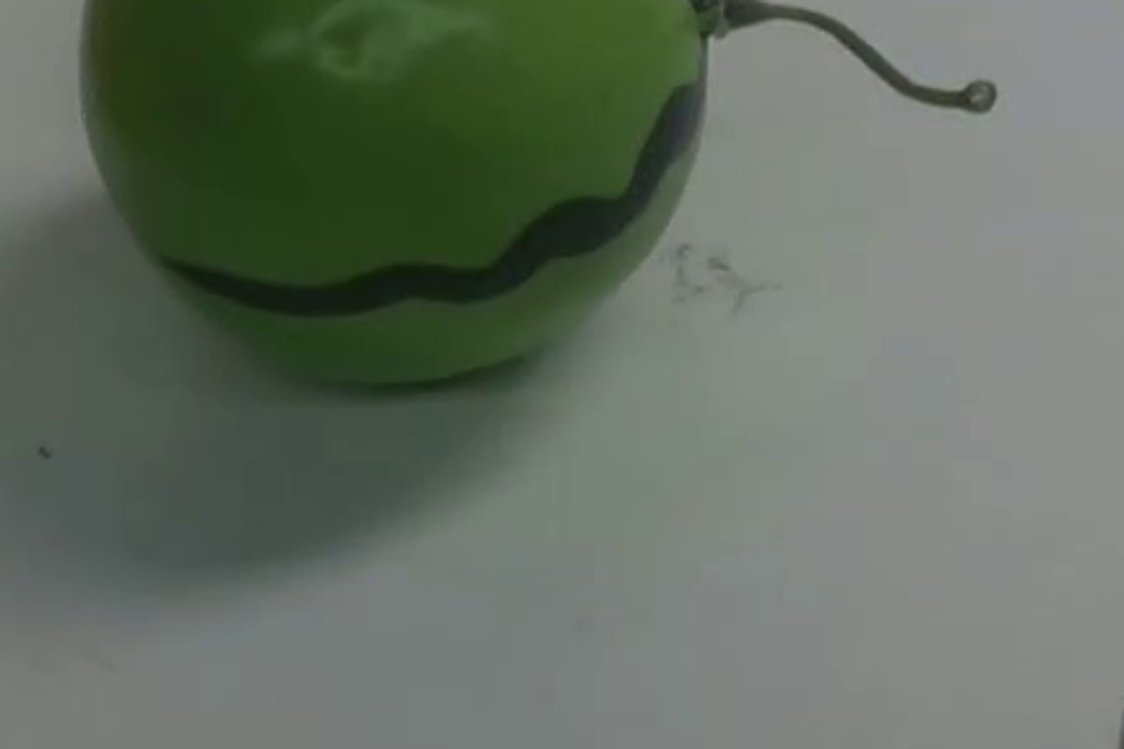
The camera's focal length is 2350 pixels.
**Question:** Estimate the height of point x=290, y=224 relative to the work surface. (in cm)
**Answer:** Point x=290, y=224 is 4.5 cm above the work surface.

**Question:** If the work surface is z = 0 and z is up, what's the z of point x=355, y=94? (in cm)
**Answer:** Relative to the work surface, the height of point x=355, y=94 is 5.8 cm.

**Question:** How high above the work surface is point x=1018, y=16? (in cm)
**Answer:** Relative to the work surface, the height of point x=1018, y=16 is 0.0 cm.

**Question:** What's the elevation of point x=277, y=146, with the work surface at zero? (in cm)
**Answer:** Relative to the work surface, the height of point x=277, y=146 is 5.3 cm.

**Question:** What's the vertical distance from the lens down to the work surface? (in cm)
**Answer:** The camera is 21.6 cm above the work surface.

